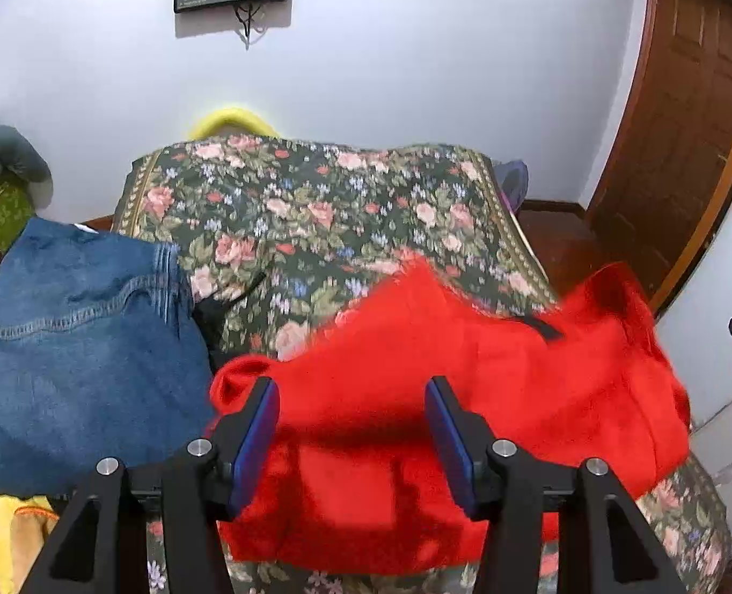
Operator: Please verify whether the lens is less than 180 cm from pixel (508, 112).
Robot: Yes
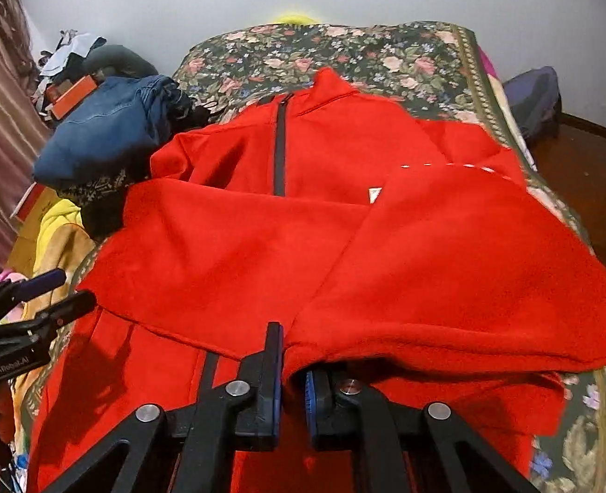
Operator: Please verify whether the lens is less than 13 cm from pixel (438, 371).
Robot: Yes
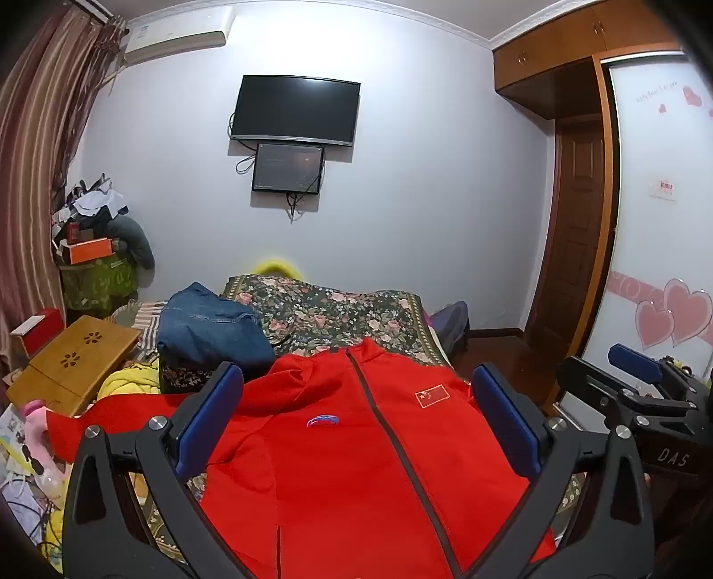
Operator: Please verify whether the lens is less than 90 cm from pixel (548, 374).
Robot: No
